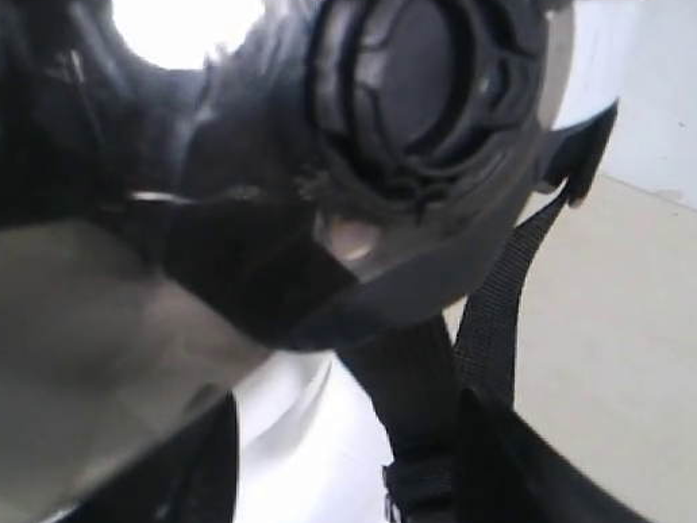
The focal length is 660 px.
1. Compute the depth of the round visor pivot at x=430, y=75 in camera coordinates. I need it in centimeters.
7.8 cm
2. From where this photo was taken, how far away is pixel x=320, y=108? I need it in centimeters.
7.2 cm
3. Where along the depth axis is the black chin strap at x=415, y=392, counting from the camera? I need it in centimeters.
14.5 cm
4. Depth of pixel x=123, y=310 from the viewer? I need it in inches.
3.0 in
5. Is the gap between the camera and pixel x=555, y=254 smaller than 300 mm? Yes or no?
no
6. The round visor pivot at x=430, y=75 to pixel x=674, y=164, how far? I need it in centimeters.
53.1 cm
